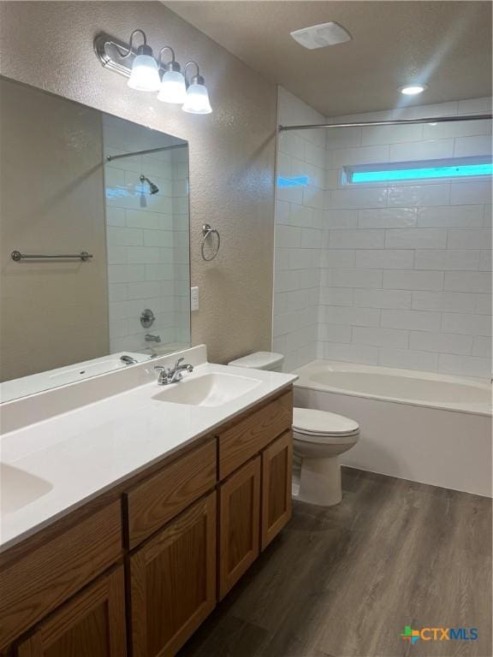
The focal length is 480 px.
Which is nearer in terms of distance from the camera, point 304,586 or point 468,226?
point 304,586

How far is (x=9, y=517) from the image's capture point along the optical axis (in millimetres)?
1029

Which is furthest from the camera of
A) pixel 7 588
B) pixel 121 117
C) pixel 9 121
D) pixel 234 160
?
pixel 234 160

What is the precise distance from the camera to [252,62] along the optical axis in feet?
8.68

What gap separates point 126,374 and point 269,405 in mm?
613

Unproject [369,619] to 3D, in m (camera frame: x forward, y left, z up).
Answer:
(1.87, -0.48, -1.13)

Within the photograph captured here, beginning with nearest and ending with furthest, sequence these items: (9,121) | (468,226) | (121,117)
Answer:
(9,121) < (121,117) < (468,226)

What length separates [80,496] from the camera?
113 centimetres

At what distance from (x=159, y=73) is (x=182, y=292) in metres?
0.97

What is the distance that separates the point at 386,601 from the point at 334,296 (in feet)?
8.15

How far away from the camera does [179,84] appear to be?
200 centimetres

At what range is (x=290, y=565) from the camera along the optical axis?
86.6 inches

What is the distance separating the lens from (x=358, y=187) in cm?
381

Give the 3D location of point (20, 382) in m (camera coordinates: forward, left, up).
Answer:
(1.59, 0.74, -0.18)

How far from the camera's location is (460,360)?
3.60 meters

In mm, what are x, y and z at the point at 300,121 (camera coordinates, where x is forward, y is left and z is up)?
(3396, -382, 1457)

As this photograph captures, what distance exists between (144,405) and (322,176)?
2732 mm

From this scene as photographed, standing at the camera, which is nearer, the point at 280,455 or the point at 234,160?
the point at 280,455

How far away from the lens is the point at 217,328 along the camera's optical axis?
267cm

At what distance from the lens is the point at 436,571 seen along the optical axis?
216 cm

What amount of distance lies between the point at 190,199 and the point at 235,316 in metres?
0.77

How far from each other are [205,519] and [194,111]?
1692mm

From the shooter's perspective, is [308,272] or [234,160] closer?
[234,160]
